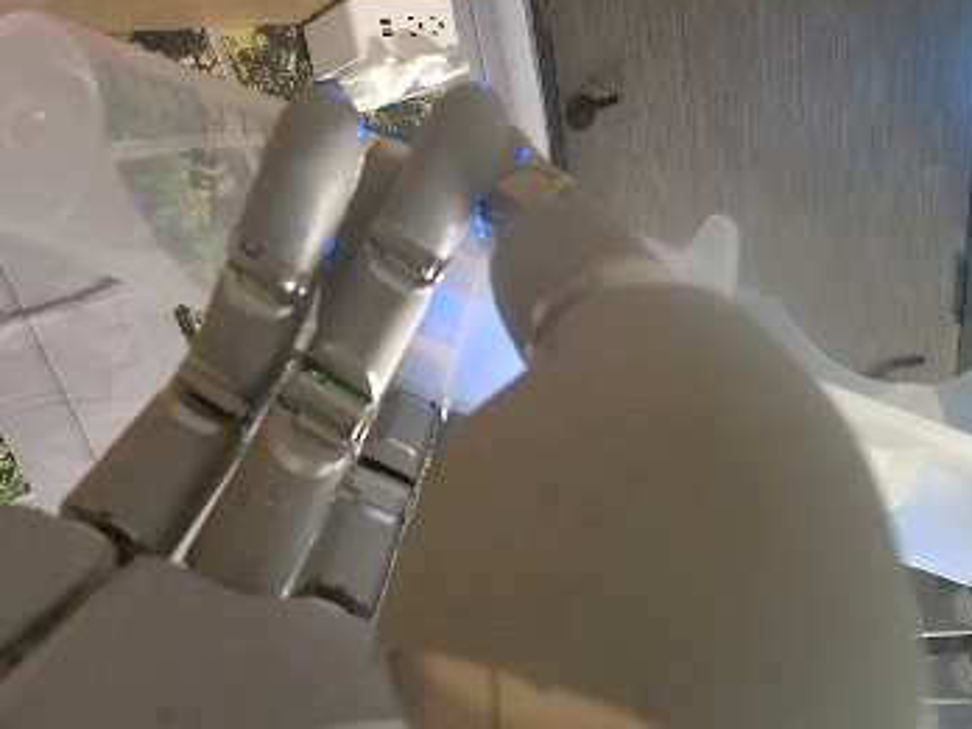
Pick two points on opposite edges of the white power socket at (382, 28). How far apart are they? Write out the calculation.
Actual size ≈ 14.3 cm
Endpoints: (308, 44), (453, 14)
Apparent size = √((453 - 308)² + (44 - 14)²) = 148 px
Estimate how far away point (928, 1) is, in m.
1.239
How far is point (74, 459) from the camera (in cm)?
47.2
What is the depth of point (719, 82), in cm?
148.9
